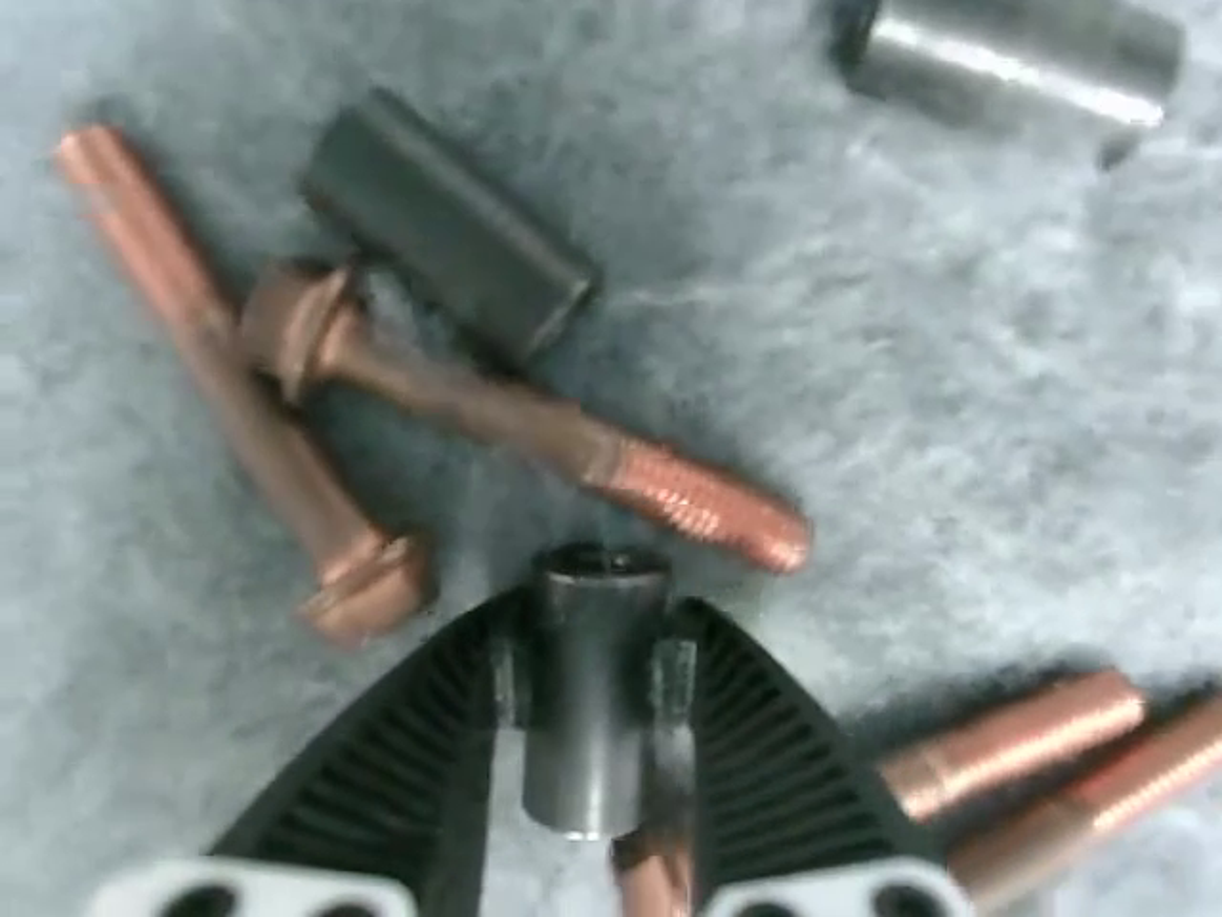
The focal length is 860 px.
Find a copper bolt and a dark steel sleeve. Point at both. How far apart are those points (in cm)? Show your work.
Copper bolt: pixel (371, 574), depth ≈ 11.5 cm
Dark steel sleeve: pixel (401, 190), depth ≈ 10.6 cm
Gap across the image ≈ 4.9 cm
Depth gap = 11.5 − 10.6 = 0.9 cm
Total distance = √(gap across the image² + depth gap²) = √(4.9² + 0.9²) = 5.0 cm
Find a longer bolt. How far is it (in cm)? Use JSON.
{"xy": [1016, 858], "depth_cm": 11.9}
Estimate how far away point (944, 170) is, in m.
0.109
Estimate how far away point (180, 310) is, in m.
0.113
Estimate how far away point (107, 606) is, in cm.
12.2
